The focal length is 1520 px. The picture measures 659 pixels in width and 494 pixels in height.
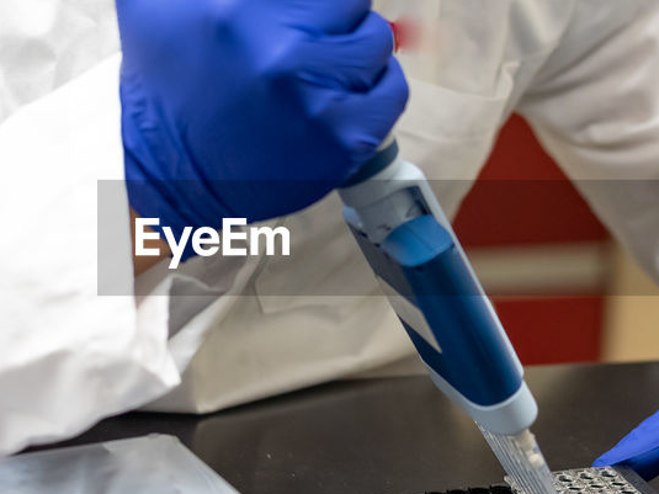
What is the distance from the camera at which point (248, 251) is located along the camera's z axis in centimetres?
123

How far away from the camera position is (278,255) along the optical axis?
138cm

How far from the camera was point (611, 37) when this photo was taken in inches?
61.0

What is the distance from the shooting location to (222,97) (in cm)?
84

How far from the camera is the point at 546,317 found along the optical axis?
2828 mm

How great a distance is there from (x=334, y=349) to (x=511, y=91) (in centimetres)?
32

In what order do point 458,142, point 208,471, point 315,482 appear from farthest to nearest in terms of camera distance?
point 458,142 → point 315,482 → point 208,471

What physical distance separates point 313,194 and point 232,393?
442mm

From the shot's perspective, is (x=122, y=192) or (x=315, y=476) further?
(x=315, y=476)

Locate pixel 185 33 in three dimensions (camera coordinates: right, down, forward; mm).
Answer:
(-80, -118, 842)

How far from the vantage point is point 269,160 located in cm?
86

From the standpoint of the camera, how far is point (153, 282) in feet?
2.98

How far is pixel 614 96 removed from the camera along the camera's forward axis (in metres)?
1.57

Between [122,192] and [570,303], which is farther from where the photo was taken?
[570,303]

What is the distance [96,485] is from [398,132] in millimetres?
653

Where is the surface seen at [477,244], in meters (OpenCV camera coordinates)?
(0.27, 0.00, 2.78)

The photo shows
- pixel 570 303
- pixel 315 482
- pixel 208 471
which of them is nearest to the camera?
pixel 208 471

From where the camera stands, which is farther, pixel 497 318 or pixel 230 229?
pixel 230 229

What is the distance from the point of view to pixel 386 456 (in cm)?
112

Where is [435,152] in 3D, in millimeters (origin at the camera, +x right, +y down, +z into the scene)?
(100, -90, 1444)

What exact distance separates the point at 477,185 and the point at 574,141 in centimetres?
110

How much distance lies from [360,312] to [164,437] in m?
0.59

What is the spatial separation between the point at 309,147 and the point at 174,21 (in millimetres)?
103
